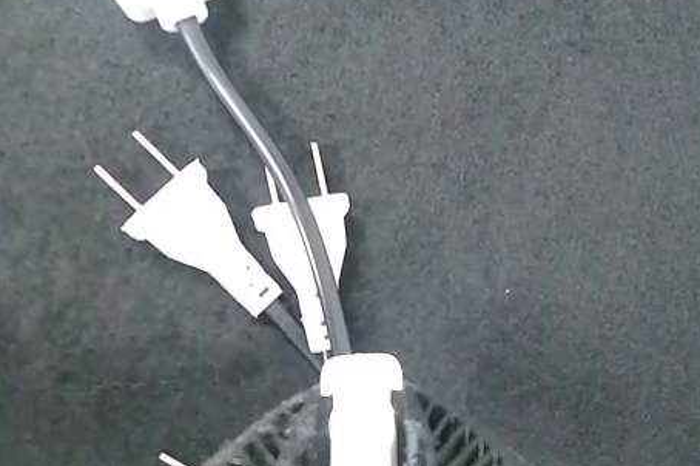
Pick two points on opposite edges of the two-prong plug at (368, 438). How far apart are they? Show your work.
Physical span ≈ 1.1 cm
Edges: (330, 438), (395, 438)
Apparent span = 395 - 330 = 65 px
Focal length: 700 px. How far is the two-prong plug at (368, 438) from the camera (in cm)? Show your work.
Depth = focal length × physical span / apparent span = 700 × 1.1 / 65 = 11.8 cm
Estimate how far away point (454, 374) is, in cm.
18.7
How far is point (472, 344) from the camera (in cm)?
18.7
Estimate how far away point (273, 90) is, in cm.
18.4
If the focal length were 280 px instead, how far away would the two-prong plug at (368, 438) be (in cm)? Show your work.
Depth = focal length × physical span / apparent span = 280 × 1.1 / 65 = 4.7 cm
